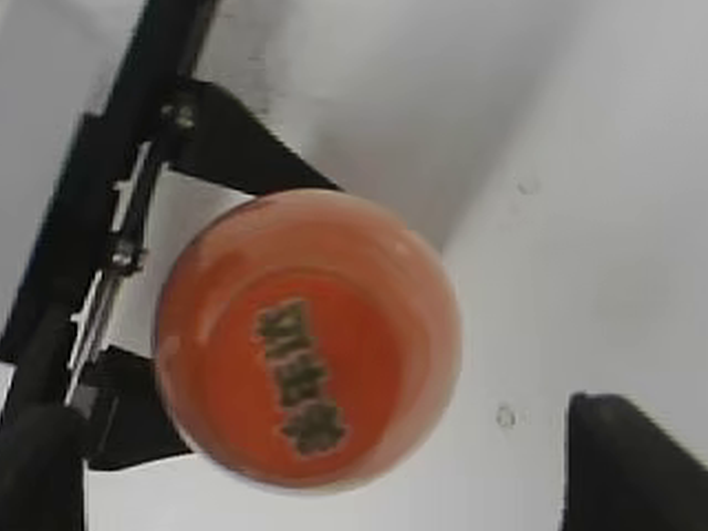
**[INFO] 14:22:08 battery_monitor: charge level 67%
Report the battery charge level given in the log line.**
The battery charge level is 67%.

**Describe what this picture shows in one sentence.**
A round orange object with dark characters printed on its top sits on a pale surface, with black mechanical parts to its left and dark gripper tips at the lower edges.

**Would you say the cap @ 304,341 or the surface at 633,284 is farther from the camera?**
the surface at 633,284

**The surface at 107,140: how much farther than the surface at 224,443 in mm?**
about 102 mm

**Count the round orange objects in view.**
Just one.

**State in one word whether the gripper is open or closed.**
Open

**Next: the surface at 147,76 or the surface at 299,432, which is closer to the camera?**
the surface at 299,432

